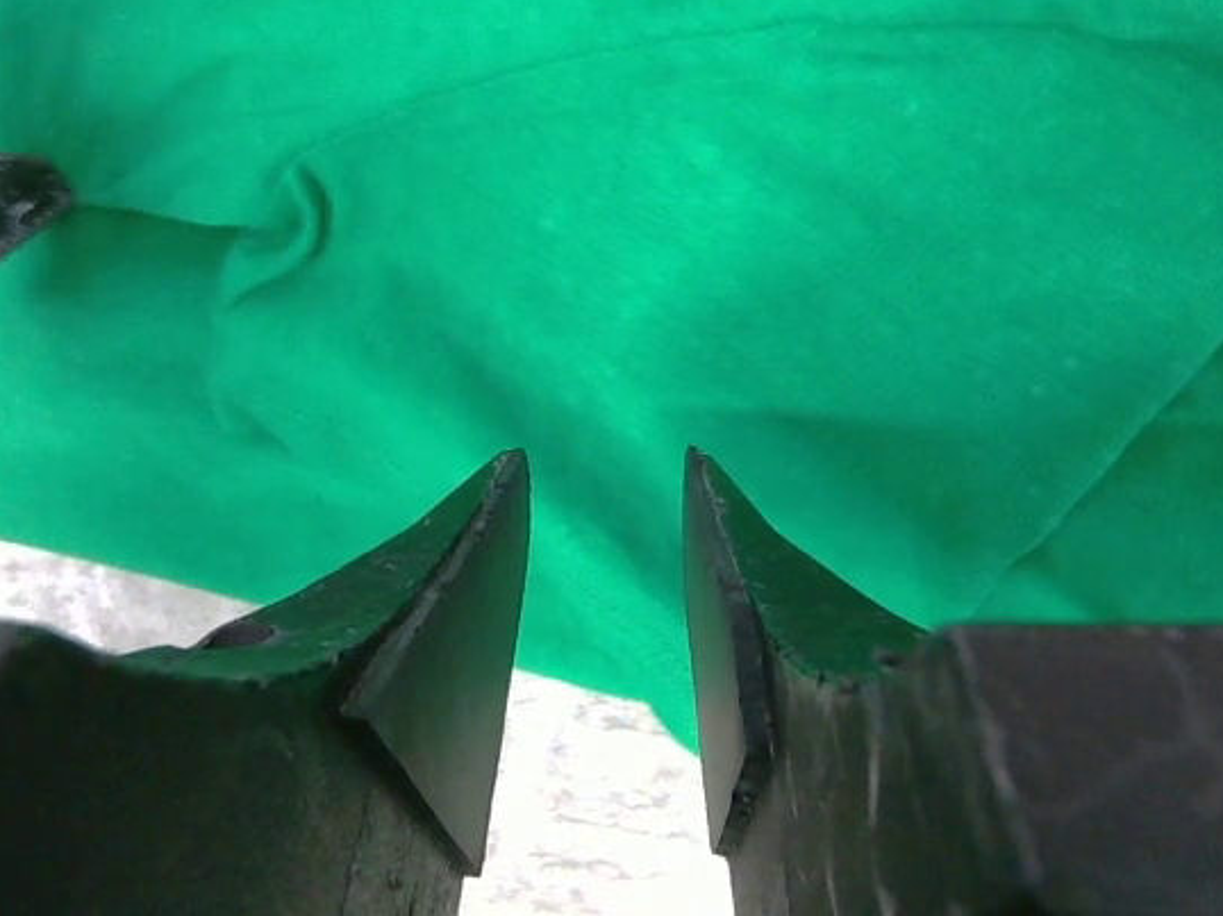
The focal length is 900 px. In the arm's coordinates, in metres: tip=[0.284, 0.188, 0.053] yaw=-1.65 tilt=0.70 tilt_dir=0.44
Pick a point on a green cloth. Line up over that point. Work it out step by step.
Green cloth: at (880, 164)
Going straight down, the gripper lands at: (673, 416)
Error right in the picture ≈ 0.037 m
Error up in the picture ≈ 0.050 m
Picture right, in the arm's axes = (cos(yaw), sin(yaw)) = (cos(-1.65), sin(-1.65)) = (-0.079, -0.997)
Picture up, in the arm's axes = (-sin(yaw), cos(yaw)) = (0.997, -0.079)
Move = error right × picture right + error up × picture up = 0.037 × (-0.079, -0.997) + 0.050 × (0.997, -0.079) = (0.047, -0.041) m
Target = tip + move = (0.284, 0.188) + (0.047, -0.041) = (0.331, 0.147) m
Length of the move = √(0.047² + (-0.041)²) = 0.062 m
Lined up before the move (within 0.02 m)? 0.062 ≥ 0.02, so no
